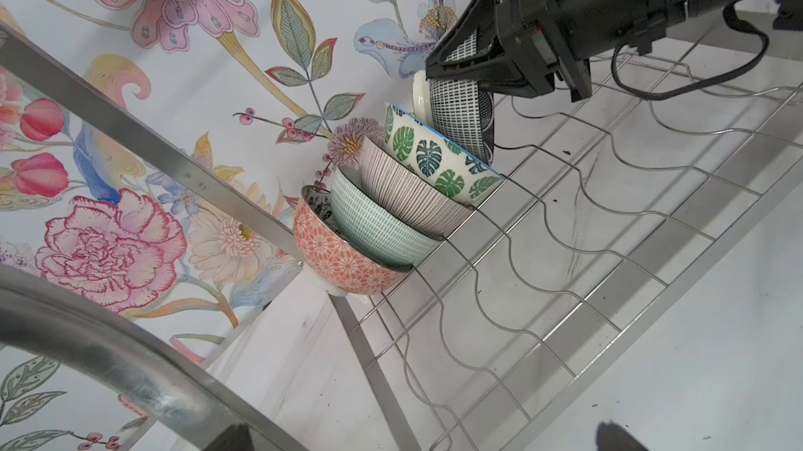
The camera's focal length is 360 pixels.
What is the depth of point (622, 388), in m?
0.242
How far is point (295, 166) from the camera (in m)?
0.471
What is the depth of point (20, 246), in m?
0.369
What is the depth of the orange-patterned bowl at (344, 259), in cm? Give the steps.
Physical size ≈ 9.2 cm
Edges: (296, 209), (384, 289)
Apparent size = √((384 − 296)² + (289 − 209)²) = 119 px
Depth = focal length × physical size / apparent size = 360 × 9.2 / 119 = 27.8 cm
